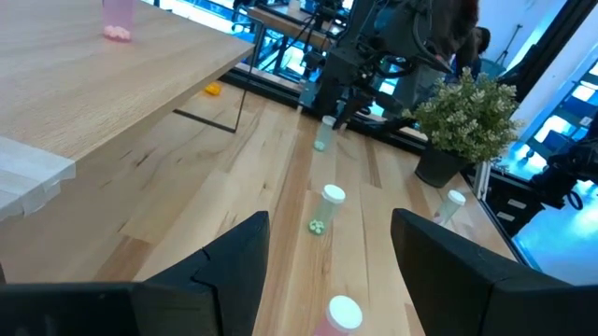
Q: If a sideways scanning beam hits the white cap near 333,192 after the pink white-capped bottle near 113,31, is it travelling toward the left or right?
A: right
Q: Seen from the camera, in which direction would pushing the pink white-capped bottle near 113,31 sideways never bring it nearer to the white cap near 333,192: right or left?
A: left
